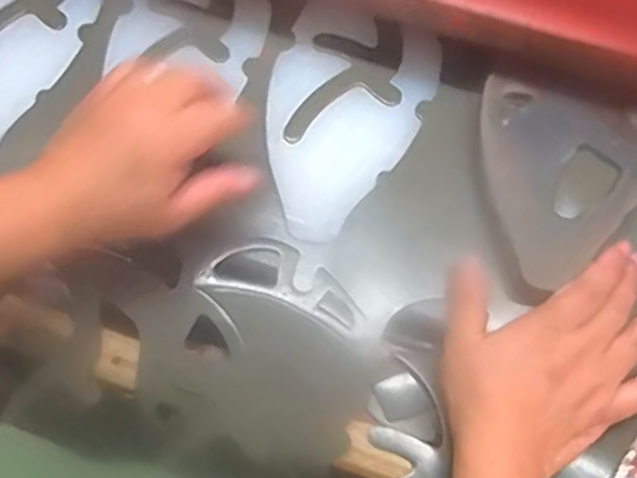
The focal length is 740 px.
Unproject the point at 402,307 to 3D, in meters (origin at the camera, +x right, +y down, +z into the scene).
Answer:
(0.052, 0.043, 0.463)

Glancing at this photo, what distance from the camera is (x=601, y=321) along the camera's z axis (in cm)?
43.6

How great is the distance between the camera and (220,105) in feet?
1.35

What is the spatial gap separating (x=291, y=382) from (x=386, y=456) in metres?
0.07

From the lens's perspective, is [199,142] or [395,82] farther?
[395,82]

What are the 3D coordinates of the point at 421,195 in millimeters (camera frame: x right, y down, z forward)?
(65, -27, 485)

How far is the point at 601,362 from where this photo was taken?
0.43 m

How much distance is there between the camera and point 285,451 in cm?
44.8

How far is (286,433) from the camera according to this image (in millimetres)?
451

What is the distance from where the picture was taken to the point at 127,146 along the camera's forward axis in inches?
15.15

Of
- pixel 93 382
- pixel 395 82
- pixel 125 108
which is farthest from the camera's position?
pixel 395 82

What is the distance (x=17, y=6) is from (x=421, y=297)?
1.180 ft

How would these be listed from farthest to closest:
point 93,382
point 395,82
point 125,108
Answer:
point 395,82, point 93,382, point 125,108

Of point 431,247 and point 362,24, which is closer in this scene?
point 431,247

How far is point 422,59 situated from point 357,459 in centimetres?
27.5

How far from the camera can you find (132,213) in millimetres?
390

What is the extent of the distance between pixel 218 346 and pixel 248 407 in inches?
1.67

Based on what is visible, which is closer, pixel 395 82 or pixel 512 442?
pixel 512 442

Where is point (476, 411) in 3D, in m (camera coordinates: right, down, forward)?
(0.088, 0.097, 0.417)

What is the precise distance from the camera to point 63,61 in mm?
515

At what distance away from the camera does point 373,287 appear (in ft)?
1.53

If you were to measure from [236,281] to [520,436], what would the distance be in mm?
191

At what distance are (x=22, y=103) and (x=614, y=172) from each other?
393mm
